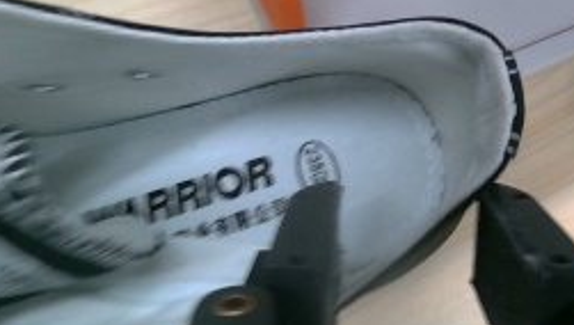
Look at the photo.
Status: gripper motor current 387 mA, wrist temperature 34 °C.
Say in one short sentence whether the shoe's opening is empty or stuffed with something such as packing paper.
The opening is empty apart from the gripper finger reaching over it, so the insole is visible.
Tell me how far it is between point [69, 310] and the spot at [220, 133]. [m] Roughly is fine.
0.06
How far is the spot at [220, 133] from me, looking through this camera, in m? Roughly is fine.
0.14
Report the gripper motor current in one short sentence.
The gripper motor current is 387 mA.
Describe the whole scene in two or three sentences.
A shoe with a pale lining and dark edging lies on a light wood-grain surface, with its insole showing the printed word WARRIOR. Two black gripper fingers reach in from the bottom, on either side of the shoe's edge near the heel. Part of a whitish object and a bit of orange are visible at the top.
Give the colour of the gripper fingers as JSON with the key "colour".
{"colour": "black"}
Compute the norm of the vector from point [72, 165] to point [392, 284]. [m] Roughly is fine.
0.11
